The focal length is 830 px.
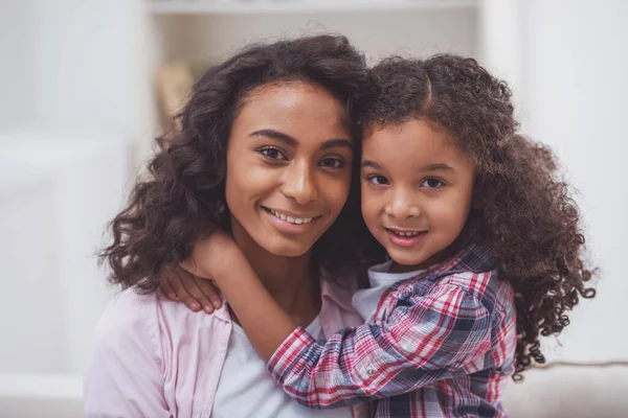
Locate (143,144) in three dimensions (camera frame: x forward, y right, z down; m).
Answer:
(3.12, -0.64, -0.24)

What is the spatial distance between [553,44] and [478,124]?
5.96ft

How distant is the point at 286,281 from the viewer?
1354 mm

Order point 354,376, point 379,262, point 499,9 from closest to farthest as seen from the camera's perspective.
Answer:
point 354,376
point 379,262
point 499,9

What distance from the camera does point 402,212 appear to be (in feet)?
3.78

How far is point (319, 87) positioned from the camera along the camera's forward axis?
1188 mm

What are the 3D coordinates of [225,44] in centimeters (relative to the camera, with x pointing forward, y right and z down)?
(355, -38, -71)

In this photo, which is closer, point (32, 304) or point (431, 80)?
point (431, 80)

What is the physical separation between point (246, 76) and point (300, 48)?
0.09m

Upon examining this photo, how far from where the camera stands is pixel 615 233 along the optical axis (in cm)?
273

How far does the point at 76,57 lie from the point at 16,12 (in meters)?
0.27

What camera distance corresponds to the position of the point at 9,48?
9.82ft

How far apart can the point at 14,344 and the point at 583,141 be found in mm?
1897

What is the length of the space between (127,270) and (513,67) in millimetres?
1925

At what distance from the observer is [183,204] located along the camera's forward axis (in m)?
1.26

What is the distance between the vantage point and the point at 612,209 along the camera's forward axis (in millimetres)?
2713

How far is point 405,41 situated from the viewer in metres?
3.49

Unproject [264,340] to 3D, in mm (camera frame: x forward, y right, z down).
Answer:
(1187, -71, 188)

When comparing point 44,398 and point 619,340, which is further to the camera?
point 619,340

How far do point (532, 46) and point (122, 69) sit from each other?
4.82 feet

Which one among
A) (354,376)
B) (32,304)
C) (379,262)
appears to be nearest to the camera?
(354,376)

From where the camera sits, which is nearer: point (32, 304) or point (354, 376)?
point (354, 376)

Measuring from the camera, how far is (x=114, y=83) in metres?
3.05
